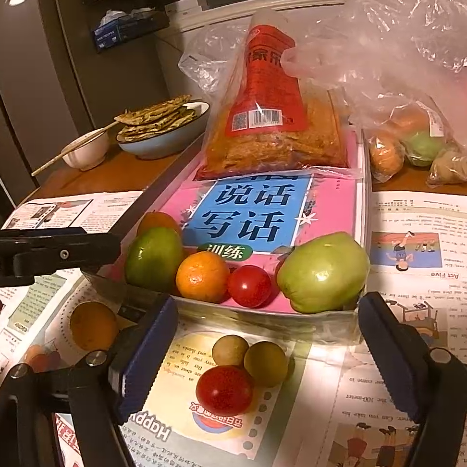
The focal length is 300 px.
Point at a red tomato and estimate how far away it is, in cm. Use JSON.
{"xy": [224, 388], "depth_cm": 13.7}
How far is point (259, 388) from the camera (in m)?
0.158
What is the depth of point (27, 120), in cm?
82.3
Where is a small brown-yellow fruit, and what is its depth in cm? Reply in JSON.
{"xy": [229, 349], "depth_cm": 16.3}
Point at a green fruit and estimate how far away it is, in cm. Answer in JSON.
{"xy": [322, 276], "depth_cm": 14.1}
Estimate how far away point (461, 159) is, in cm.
26.2
